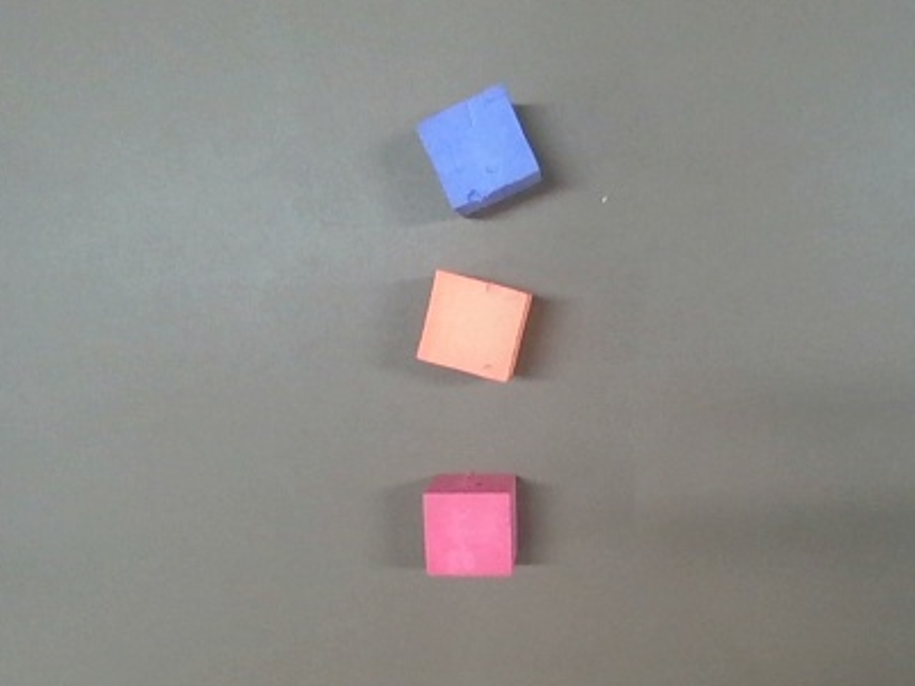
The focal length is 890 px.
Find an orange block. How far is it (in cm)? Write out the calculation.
Pixel: (475, 324)
Endpoints: (426, 314), (521, 339)
Size in pixels = sqrt((521 - 426)^2 + (339 - 314)^2) = 98 px
Physical size ≈ 6.5 cm
Distance from the camera = focal length * physical size / size in pixels = 890 * 6.5 / 98 = 59.0 cm
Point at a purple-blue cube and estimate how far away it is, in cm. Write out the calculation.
Pixel: (480, 147)
Endpoints: (457, 102), (502, 197)
Size in pixels = sqrt((502 - 457)^2 + (197 - 102)^2) = 105 px
Physical size ≈ 6.4 cm
Distance from the camera = focal length * physical size / size in pixels = 890 * 6.4 / 105 = 54.2 cm
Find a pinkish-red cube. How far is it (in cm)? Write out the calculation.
Pixel: (468, 523)
Endpoints: (471, 475), (471, 577)
Size in pixels = 577 - 475 = 102 px
Physical size ≈ 7.1 cm
Distance from the camera = focal length * physical size / size in pixels = 890 * 7.1 / 102 = 62.0 cm
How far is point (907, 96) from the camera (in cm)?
59.4
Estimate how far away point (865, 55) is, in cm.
59.1
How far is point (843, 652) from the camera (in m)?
0.667
